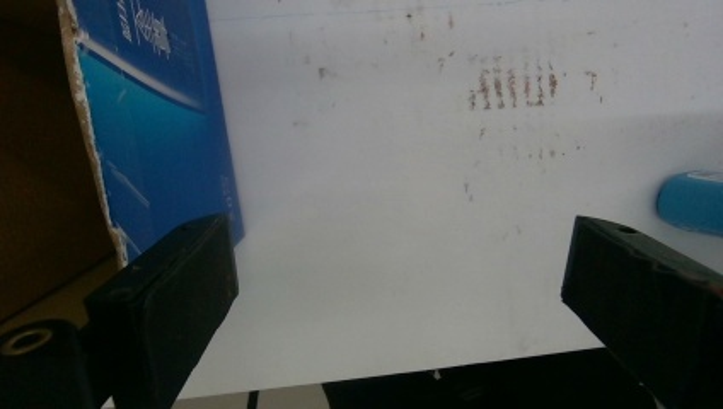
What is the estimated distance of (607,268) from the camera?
0.080m

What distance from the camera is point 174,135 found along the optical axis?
17.7 cm

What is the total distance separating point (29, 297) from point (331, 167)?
19.4 centimetres

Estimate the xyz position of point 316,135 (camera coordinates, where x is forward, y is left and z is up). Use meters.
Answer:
(0.280, 0.034, 0.053)

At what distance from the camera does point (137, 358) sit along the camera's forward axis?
0.062 meters

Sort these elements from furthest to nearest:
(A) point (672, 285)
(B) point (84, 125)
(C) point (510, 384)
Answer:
(C) point (510, 384), (B) point (84, 125), (A) point (672, 285)

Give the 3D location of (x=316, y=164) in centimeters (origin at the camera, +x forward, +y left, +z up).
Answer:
(28.4, 3.5, 3.1)

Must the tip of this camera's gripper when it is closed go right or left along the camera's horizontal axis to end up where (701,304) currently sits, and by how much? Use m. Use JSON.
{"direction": "right", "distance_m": 0.047}

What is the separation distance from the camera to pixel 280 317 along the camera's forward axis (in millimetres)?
306

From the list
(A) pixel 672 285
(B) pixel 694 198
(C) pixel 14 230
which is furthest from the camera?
(B) pixel 694 198

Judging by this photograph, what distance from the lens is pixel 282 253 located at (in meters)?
0.295

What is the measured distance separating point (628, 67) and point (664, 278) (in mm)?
302

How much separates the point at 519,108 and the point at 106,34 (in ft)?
0.880

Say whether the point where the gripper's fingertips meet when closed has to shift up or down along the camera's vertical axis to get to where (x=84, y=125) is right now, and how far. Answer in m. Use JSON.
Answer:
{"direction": "up", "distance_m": 0.032}

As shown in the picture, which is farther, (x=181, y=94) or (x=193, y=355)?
(x=181, y=94)

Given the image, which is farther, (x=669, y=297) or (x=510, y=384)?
(x=510, y=384)

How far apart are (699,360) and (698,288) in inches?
0.47

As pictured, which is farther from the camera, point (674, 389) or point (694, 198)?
point (694, 198)

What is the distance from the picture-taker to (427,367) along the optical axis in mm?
327

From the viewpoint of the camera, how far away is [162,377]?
0.067 m

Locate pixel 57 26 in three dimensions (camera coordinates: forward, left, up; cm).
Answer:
(21.9, 18.1, 10.6)

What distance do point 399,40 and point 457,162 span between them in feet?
0.338

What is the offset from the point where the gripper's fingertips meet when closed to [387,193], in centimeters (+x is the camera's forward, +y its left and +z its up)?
(18.0, -1.1, 1.7)

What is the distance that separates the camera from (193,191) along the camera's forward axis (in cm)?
19.3

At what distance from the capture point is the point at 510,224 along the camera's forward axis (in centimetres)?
30.8

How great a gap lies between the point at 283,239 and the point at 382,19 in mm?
182

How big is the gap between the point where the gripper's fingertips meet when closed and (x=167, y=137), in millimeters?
119
